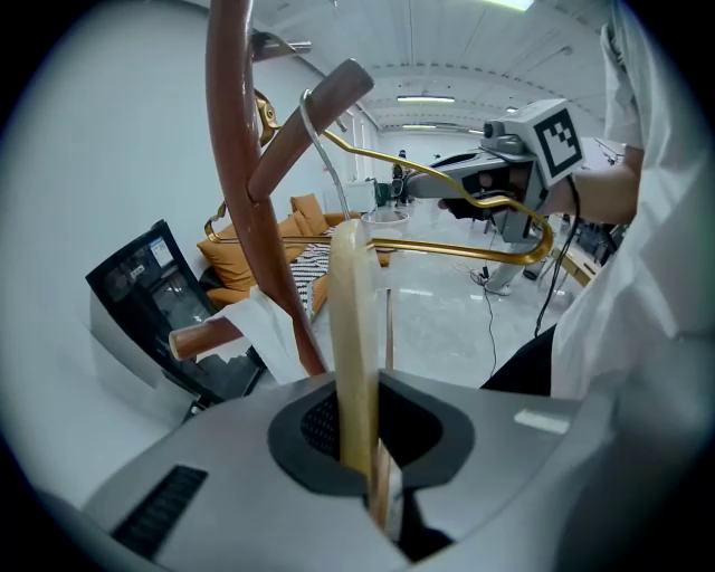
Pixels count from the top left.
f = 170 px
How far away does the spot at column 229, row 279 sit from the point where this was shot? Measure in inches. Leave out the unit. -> 37.9
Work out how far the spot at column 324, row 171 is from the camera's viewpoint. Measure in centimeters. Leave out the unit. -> 218.7
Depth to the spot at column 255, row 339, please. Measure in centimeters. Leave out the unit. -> 10.1
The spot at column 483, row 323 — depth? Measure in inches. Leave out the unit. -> 46.4
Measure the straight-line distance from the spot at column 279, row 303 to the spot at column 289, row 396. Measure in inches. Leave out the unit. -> 3.3
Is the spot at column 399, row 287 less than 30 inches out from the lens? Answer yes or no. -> No.
